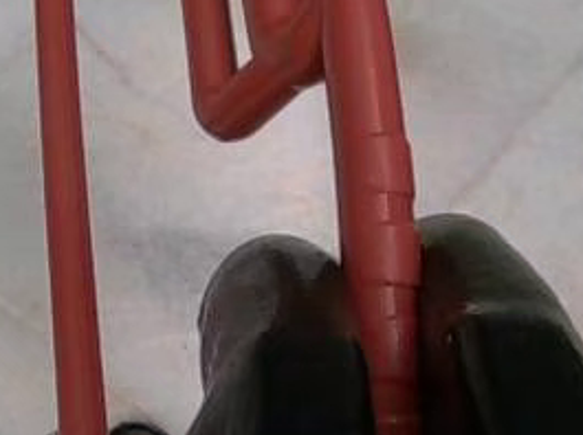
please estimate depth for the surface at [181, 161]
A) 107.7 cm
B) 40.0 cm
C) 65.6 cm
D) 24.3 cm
C) 65.6 cm
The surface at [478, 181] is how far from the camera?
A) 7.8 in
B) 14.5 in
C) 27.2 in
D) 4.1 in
C) 27.2 in
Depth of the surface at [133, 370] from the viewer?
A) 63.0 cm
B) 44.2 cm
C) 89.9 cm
A) 63.0 cm
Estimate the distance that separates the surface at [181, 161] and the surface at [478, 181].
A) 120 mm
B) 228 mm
B) 228 mm
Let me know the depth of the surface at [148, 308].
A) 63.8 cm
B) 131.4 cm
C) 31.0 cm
A) 63.8 cm
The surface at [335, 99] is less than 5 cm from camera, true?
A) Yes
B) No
B) No
